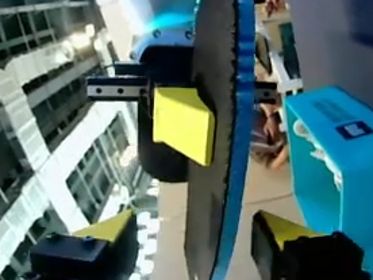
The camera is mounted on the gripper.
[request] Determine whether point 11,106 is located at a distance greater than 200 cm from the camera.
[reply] Yes.
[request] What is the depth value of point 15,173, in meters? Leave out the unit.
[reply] 4.610
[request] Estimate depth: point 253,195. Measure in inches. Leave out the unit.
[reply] 98.4
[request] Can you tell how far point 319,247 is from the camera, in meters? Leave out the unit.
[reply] 0.080
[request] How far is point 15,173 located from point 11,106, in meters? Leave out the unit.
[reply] 1.292
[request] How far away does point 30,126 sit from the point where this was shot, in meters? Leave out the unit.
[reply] 4.467
